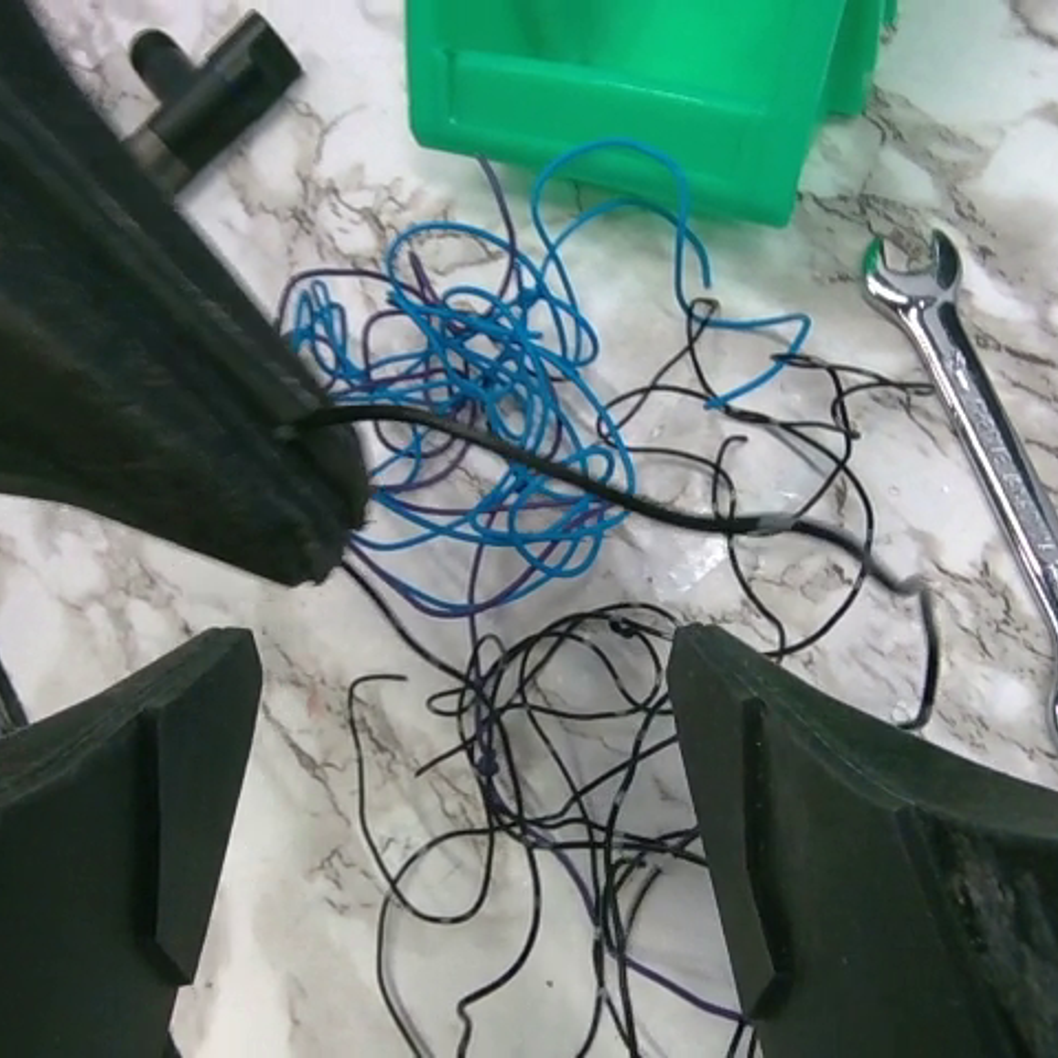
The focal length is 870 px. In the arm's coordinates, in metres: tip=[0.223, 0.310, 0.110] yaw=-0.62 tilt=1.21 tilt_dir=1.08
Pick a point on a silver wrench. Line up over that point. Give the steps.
Silver wrench: pixel (1021, 532)
Where the gripper would land: (462, 648)
Error right in the picture ≈ 0.111 m
Error up in the picture ≈ 0.037 m
Picture right, in the arm's axes = (cos(yaw), sin(yaw)) = (cos(-0.62), sin(-0.62)) = (0.814, -0.581)
Picture up, in the arm's axes = (-sin(yaw), cos(yaw)) = (0.581, 0.814)
Move = error right × picture right + error up × picture up = 0.111 × (0.814, -0.581) + 0.037 × (0.581, 0.814) = (0.112, -0.034) m
Goal = tip + move = (0.223, 0.310) + (0.112, -0.034) = (0.335, 0.276) m
Length of the move = √(0.112² + (-0.034)²) = 0.117 m
Lined up already (within 0.02 m)? 0.117 ≥ 0.02, so no
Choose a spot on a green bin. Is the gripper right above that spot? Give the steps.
Green bin: pixel (646, 91)
Where the gripper would land: (462, 648)
Error right in the picture ≈ 0.035 m
Error up in the picture ≈ 0.151 m
Picture right, in the arm's axes = (cos(yaw), sin(yaw)) = (cos(-0.62), sin(-0.62)) = (0.814, -0.581)
Picture up, in the arm's axes = (-sin(yaw), cos(yaw)) = (0.581, 0.814)
Move = error right × picture right + error up × picture up = 0.035 × (0.814, -0.581) + 0.151 × (0.581, 0.814) = (0.116, 0.103) m
Goal = tip + move = (0.223, 0.310) + (0.116, 0.103) = (0.339, 0.413) m
Length of the move = √(0.116² + 0.103²) = 0.155 m
Lined up (within 0.02 m)? 0.155 ≥ 0.02, so no
